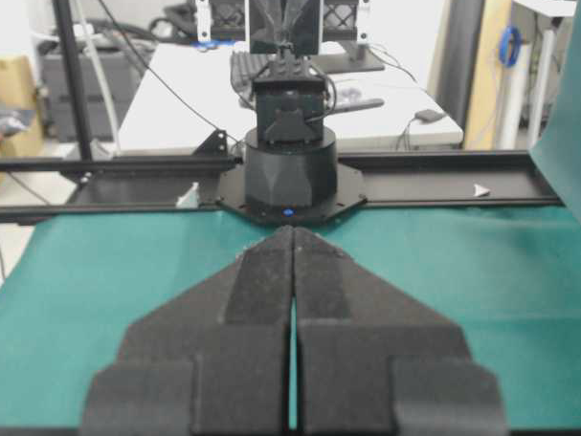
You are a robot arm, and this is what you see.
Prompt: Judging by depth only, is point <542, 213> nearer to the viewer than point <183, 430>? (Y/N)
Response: N

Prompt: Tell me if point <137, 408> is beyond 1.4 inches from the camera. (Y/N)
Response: Y

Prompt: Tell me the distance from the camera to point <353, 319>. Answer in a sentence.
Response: Its depth is about 3.9 inches.

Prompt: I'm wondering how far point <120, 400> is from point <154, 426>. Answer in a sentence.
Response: They're about 0.2 inches apart.

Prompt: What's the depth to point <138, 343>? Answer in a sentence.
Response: That's 3.5 inches.

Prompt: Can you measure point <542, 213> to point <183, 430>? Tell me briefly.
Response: Roughly 31.3 inches in a straight line.

